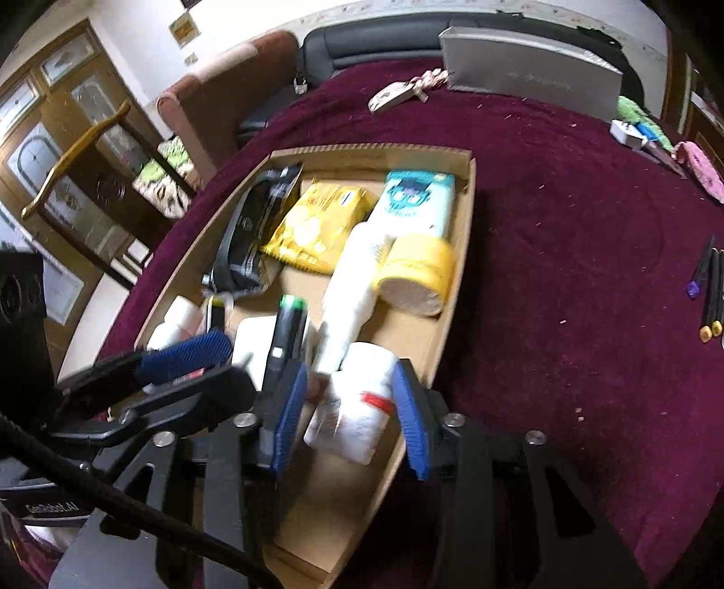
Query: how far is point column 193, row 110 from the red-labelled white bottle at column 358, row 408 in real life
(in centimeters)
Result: 131.2
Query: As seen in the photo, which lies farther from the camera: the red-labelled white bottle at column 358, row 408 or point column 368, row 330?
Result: point column 368, row 330
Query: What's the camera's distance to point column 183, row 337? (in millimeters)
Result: 181
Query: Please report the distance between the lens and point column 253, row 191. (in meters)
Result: 0.194
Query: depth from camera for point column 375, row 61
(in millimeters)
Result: 993
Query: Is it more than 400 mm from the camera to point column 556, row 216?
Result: no
